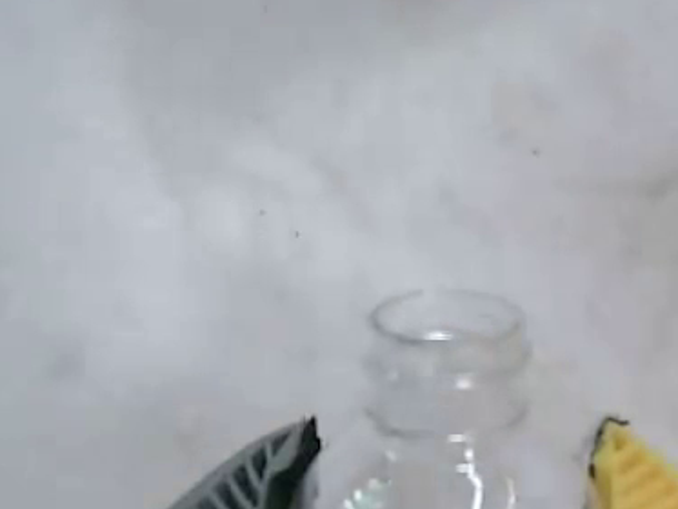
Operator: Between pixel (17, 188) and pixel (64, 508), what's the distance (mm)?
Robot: 64 millimeters
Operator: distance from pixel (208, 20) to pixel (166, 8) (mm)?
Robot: 9 millimeters
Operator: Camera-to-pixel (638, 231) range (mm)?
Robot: 144 millimeters
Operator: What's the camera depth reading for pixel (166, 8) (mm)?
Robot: 167 millimeters
